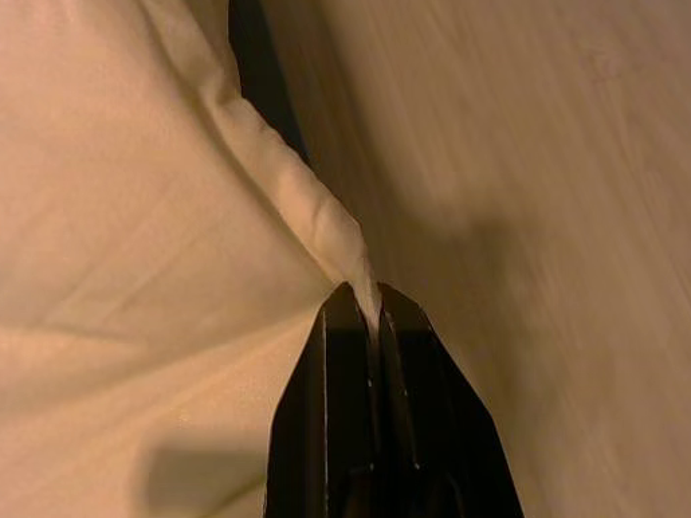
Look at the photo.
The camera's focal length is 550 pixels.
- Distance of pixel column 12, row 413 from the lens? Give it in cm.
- Maybe 12.0 cm.
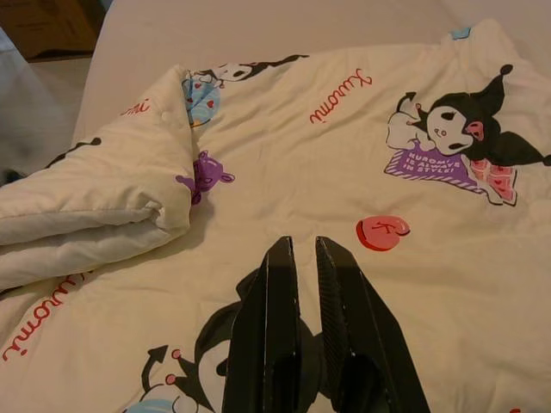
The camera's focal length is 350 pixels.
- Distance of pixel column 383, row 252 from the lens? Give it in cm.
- Maybe 45.5 cm.
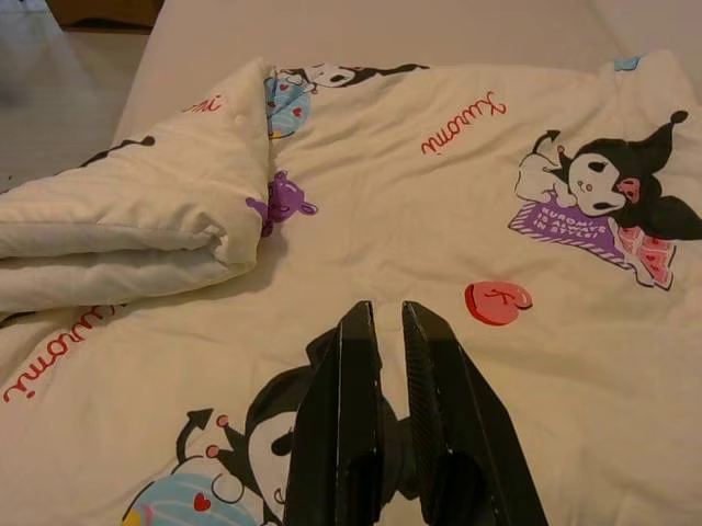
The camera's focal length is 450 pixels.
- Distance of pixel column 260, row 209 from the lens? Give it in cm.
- Maybe 48.4 cm.
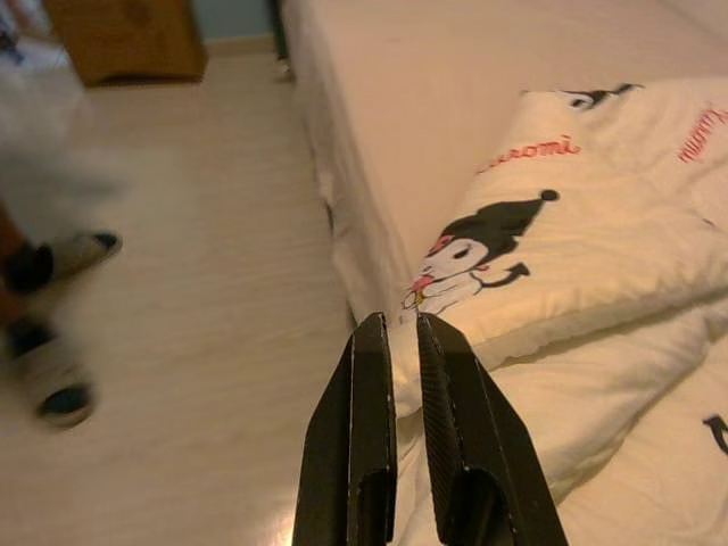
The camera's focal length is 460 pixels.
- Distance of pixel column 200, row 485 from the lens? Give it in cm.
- Maybe 80.7 cm.
